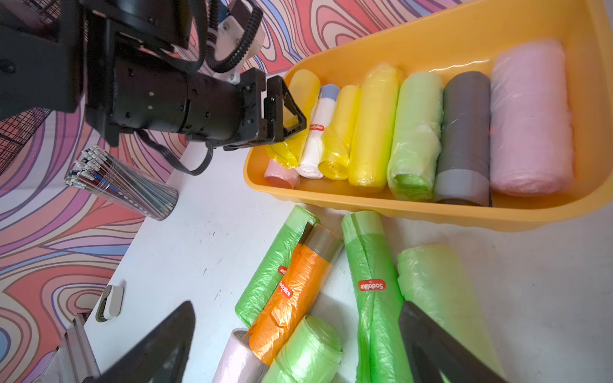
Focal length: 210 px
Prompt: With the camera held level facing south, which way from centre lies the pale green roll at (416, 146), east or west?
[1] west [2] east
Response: [1]

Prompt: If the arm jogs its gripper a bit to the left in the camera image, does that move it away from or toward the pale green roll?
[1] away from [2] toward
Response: [1]

